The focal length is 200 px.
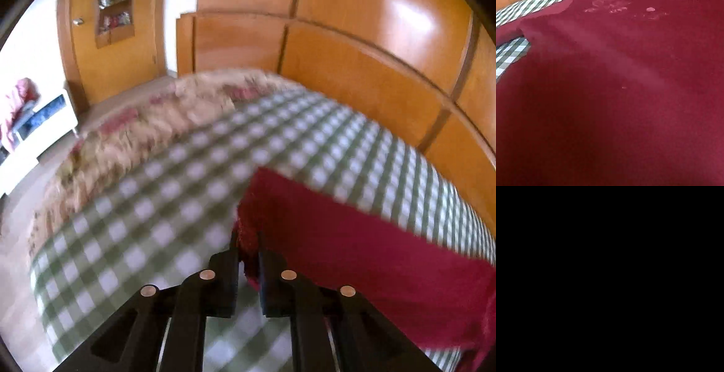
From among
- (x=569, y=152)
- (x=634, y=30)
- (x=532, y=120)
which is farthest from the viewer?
(x=634, y=30)

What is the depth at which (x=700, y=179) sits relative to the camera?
0.105m

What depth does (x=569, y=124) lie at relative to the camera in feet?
0.494

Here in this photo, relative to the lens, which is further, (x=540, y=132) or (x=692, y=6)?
(x=692, y=6)

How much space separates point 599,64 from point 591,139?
0.083 metres

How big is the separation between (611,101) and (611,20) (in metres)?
0.136

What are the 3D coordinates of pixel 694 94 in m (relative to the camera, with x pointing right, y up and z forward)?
(0.066, 0.001, 0.151)

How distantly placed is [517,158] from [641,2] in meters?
0.260

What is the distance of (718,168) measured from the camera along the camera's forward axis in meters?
0.107

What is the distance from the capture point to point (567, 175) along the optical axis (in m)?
0.121

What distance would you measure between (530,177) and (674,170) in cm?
9.7

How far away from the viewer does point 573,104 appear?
0.165 metres

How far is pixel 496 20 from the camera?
20.03 inches

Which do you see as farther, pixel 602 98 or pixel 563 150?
pixel 602 98

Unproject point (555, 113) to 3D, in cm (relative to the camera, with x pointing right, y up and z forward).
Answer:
(-4.4, -1.6, 16.2)

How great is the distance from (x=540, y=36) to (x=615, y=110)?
16.7 cm

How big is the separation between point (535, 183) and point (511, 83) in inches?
5.03

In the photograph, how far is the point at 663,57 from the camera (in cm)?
18.5

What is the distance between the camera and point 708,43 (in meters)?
0.194

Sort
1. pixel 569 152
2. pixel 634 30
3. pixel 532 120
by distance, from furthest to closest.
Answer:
1. pixel 634 30
2. pixel 532 120
3. pixel 569 152

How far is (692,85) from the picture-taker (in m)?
0.157

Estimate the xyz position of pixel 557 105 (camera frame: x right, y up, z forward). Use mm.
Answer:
(-45, -9, 168)

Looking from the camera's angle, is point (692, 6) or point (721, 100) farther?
point (692, 6)
